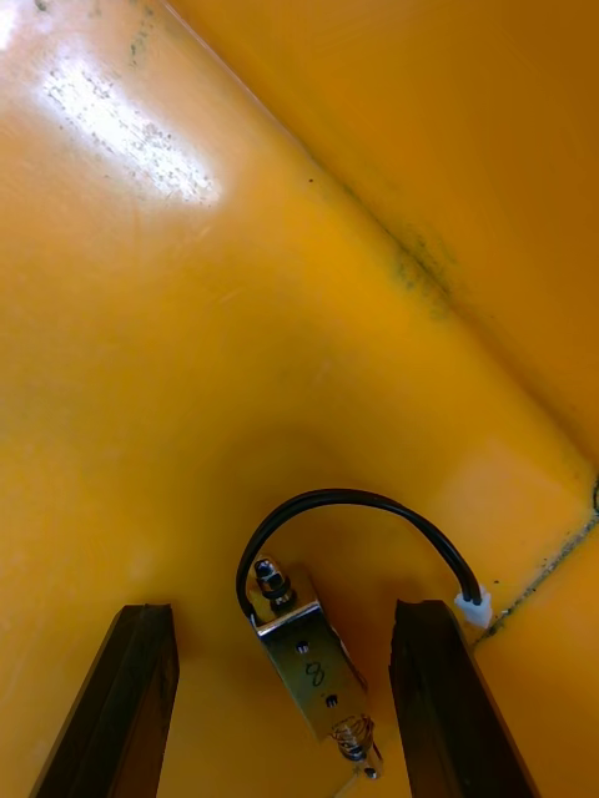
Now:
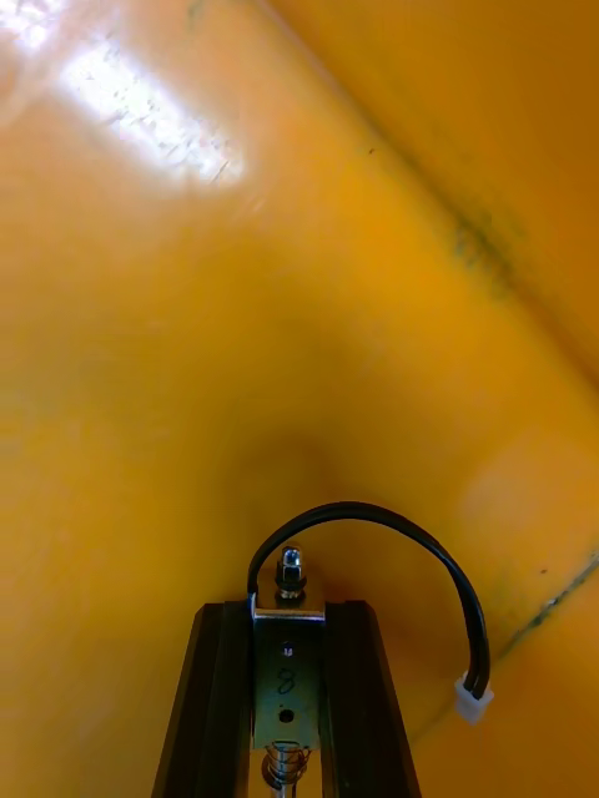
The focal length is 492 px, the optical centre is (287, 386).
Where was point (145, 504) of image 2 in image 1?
[98, 527]
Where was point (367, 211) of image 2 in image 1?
[310, 237]
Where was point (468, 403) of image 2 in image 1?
[415, 419]
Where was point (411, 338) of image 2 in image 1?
[357, 358]
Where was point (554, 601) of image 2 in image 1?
[508, 611]
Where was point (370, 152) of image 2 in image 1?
[309, 182]
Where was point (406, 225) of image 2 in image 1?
[348, 249]
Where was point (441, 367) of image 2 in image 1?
[387, 385]
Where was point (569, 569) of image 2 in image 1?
[521, 578]
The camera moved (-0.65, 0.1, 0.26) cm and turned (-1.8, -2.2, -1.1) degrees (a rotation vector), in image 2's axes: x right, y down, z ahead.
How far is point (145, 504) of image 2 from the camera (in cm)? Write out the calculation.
Match in image 1: (98, 527)
Lens distortion: small
Without the rotation = (98, 527) rotated by (1.8, 2.2, 1.1) degrees = (118, 505)
Disparity in x = 118 - 145 = -27 px
Pixels from centre = 118 - 287 = -169 px
Depth = (focal length · move right - pixels from centre · move ahead) / disparity = (492 · (-0.65) - (-169) · 0.26) / (-27) = (-319.8 - (-43.94)) / (-27) = -275.86 / (-27) = 10.2 cm
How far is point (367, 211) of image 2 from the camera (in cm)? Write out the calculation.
Match in image 1: (310, 237)
Lens distortion: small
Without the rotation = (310, 237) rotated by (1.8, 2.2, 1.1) degrees = (332, 220)
Disparity in x = 332 - 367 = -35 px
Pixels from centre = 332 - 287 = 45 px
Depth = (focal length · move right - pixels from centre · move ahead) / disparity = (492 · (-0.65) - 45 · 0.26) / (-35) = (-319.8 - 11.7) / (-35) = -331.5 / (-35) = 9.5 cm
